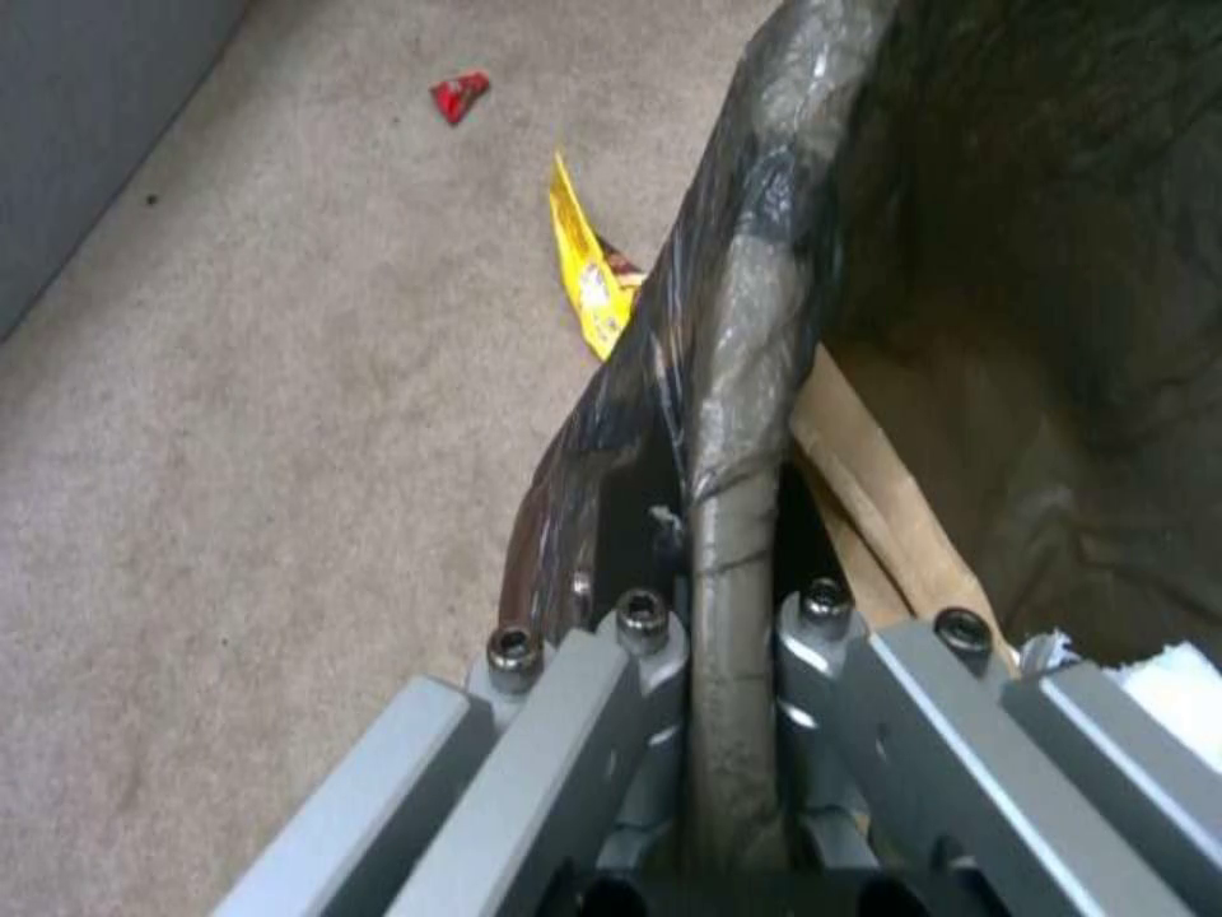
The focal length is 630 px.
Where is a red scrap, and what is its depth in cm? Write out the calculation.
Position in the image: (456, 93)
Edges: (439, 110), (478, 71)
Apparent size = sqrt((478 - 439)^2 + (110 - 71)^2) = 55 px
True size ≈ 6.2 cm
Depth = focal length * true size / apparent size = 630 * 6.2 / 55 = 71.0 cm
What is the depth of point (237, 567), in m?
0.422
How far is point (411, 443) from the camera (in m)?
0.472
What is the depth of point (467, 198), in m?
0.607
